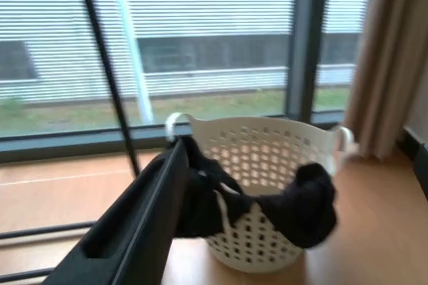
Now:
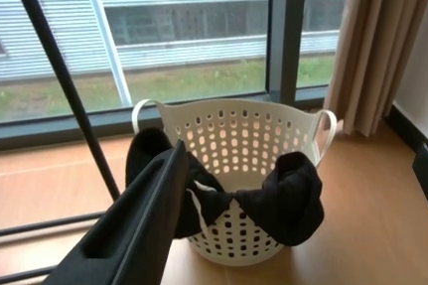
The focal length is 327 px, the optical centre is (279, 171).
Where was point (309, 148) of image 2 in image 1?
[325, 162]
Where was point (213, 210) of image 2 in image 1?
[235, 212]
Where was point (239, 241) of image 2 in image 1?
[257, 246]
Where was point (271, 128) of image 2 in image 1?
[289, 145]
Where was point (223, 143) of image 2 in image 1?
[245, 157]
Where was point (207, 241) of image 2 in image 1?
[226, 245]
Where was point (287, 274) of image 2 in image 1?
[301, 283]
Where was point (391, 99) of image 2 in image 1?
[404, 125]
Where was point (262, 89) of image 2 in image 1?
[280, 113]
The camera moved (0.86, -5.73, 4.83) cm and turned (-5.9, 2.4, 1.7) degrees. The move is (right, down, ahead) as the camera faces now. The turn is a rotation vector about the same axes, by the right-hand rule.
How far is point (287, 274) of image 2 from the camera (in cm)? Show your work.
Match in image 1: (301, 283)
Lens distortion: small
Corrected for the turn = (301, 283) rotated by (5.9, -2.4, -1.7) degrees = (290, 246)
Shift in y = 246 - 274 = -28 px
Pixels from centre = 246 - 171 = 75 px
Depth = (focal length × move down - pixels from centre × move ahead) / shift = (327 × (-5.73) - 75 × 4.83) / (-28) = (-1873.71 - 362.25) / (-28) = -2235.96 / (-28) = 79.9 cm
